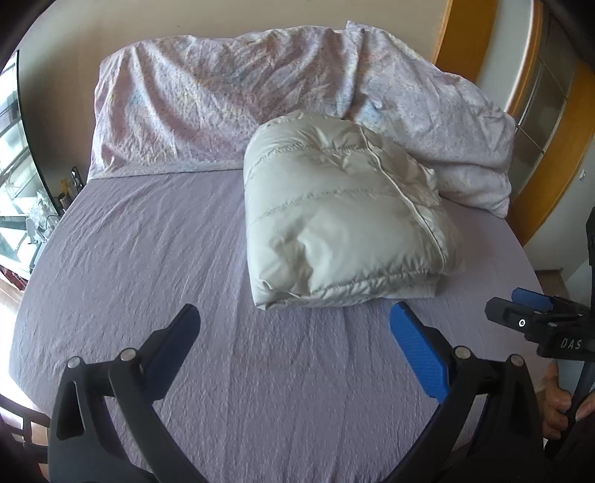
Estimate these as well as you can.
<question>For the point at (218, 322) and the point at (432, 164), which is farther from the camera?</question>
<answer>the point at (432, 164)</answer>
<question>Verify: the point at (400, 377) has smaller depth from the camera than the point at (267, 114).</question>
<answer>yes</answer>
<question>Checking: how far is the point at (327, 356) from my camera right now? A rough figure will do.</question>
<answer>approximately 23cm</answer>
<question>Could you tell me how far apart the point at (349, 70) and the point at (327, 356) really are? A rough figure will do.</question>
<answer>approximately 51cm</answer>
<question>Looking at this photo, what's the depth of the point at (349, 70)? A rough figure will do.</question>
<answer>approximately 37cm</answer>
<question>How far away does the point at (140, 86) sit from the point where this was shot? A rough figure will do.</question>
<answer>approximately 30cm</answer>
